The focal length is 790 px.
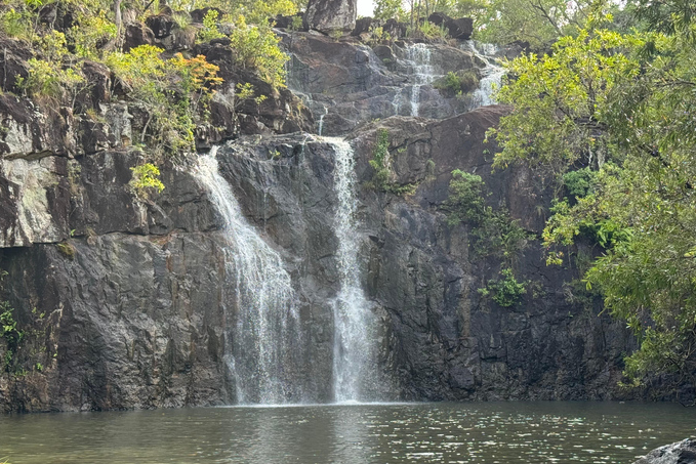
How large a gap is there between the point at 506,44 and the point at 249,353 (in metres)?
32.5

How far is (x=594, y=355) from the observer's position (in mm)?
35181

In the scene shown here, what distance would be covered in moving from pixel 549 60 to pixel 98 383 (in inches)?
781

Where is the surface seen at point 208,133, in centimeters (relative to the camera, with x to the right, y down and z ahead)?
(-666, -470, 3764)

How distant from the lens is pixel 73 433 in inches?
786

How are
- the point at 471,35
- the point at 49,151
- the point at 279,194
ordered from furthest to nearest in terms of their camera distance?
1. the point at 471,35
2. the point at 279,194
3. the point at 49,151

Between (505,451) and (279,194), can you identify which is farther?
(279,194)

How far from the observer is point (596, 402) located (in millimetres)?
32900

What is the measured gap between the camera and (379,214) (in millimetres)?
37815

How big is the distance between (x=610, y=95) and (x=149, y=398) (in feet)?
71.1

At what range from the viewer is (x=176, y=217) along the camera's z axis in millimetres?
33829

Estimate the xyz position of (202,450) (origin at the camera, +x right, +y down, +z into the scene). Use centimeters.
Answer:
(-303, 454, 1640)

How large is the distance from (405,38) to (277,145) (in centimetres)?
1683

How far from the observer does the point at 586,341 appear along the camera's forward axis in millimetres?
35399

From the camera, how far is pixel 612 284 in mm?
14690

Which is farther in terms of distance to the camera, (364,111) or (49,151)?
(364,111)

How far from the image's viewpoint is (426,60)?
48.7 m

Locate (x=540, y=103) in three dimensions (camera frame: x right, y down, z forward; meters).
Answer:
(5.23, -3.48, 21.40)

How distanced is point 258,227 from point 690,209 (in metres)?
23.8

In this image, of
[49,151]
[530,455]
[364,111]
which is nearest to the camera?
[530,455]

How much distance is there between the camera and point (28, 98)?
100ft

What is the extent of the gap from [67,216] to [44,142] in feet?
9.83

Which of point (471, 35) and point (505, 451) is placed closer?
point (505, 451)
